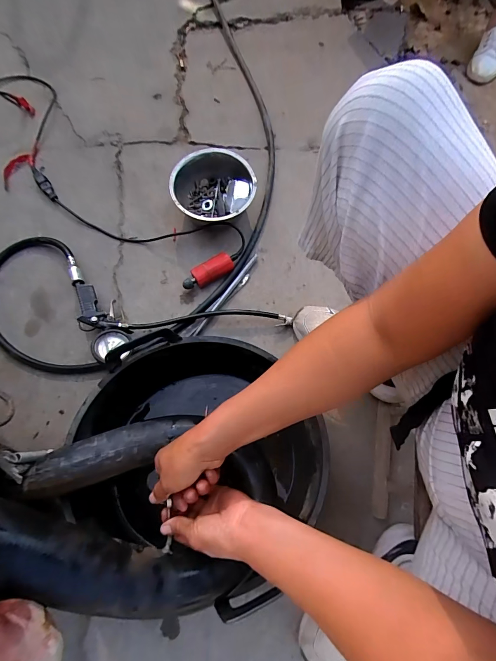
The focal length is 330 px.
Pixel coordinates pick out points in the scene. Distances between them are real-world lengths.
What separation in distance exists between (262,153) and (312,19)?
0.646m

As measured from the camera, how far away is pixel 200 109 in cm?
83.8

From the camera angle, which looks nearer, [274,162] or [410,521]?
[410,521]

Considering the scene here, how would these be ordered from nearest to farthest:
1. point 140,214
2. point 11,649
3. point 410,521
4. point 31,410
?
point 11,649 → point 410,521 → point 31,410 → point 140,214

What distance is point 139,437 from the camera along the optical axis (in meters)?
0.474

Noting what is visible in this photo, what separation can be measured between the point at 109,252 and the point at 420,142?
25.37 inches

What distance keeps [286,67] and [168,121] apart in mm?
440

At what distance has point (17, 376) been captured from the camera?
0.650 metres

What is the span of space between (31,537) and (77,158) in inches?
31.19

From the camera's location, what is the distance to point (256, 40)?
3.182 feet

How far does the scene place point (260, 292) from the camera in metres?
0.714

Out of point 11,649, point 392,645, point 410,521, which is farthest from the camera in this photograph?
point 410,521

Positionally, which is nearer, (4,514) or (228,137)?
(4,514)

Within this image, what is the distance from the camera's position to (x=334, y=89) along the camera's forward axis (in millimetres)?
1019

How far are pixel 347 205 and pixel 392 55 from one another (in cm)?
112.8

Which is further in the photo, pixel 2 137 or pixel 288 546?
pixel 2 137

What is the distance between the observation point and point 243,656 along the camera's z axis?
51.8 centimetres

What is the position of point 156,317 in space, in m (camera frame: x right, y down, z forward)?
(-0.193, -0.028, 0.689)

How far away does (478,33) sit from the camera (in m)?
1.093

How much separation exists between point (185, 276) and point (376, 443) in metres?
0.514

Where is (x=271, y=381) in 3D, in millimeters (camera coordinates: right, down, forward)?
(25, 54, 349)

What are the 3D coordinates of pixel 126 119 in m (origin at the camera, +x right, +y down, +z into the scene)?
(-0.298, -0.517, 0.801)

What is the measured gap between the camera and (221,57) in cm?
90.1
